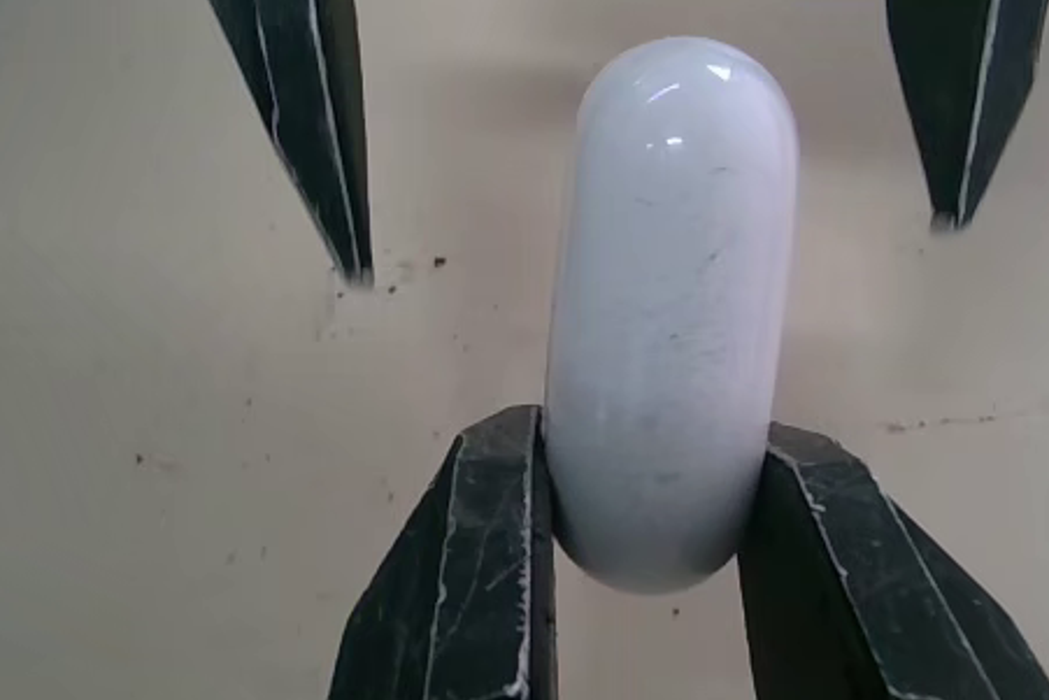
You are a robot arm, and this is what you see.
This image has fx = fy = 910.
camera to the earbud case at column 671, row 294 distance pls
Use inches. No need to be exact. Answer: roughly 3in
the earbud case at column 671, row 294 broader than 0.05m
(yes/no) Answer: no
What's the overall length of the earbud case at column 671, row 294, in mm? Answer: roughly 50mm
